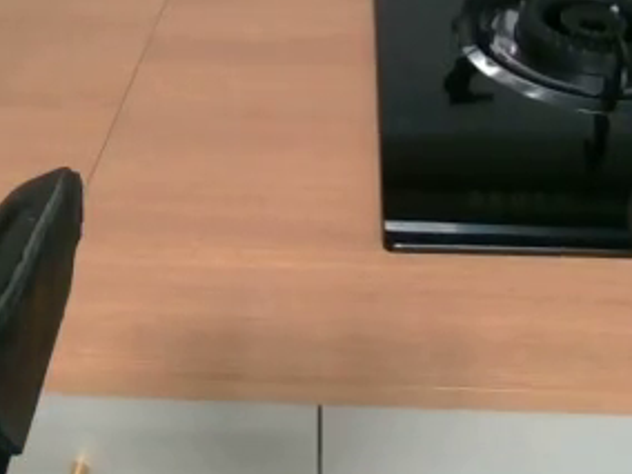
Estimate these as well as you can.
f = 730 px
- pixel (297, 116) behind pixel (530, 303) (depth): 10.4 cm
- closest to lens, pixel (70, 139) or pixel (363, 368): Pixel (363, 368)
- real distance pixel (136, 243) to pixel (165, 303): 4.6 cm
